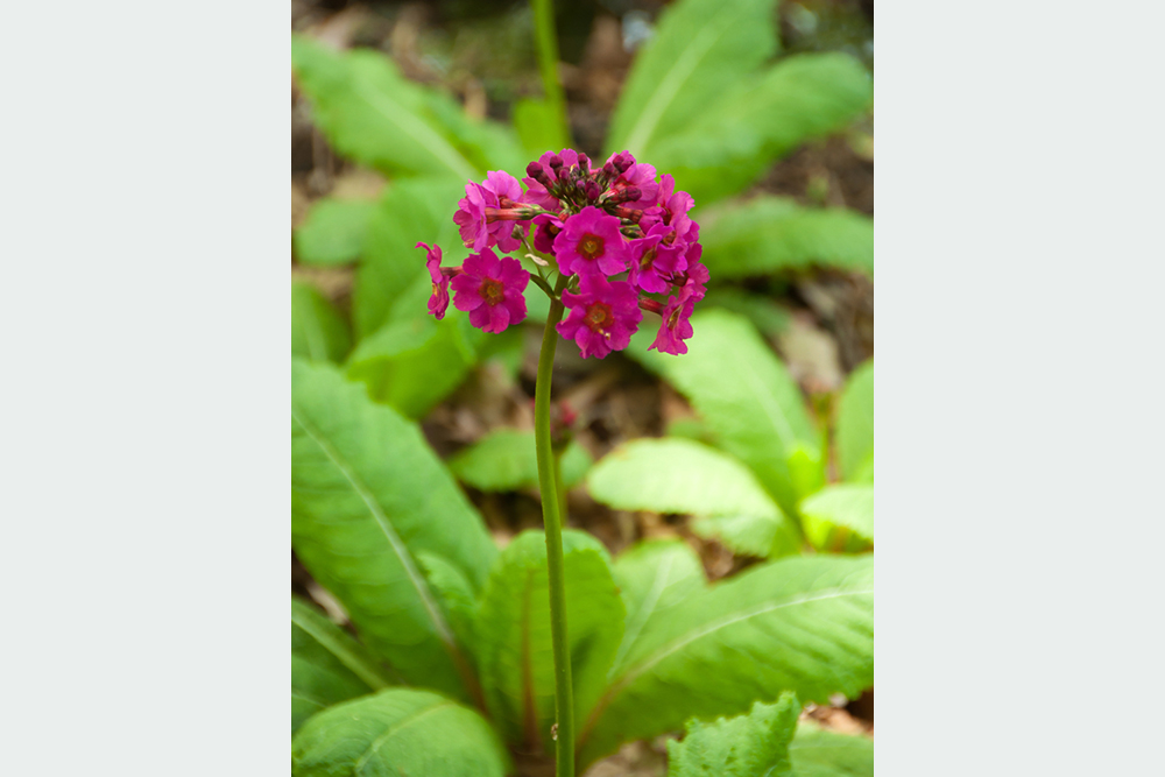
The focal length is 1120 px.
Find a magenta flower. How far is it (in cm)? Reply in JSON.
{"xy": [601, 316], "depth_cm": 27.6}
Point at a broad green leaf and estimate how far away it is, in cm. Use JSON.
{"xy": [380, 523], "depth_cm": 39.7}
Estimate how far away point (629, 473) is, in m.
0.490
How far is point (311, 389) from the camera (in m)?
0.395
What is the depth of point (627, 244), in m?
0.274
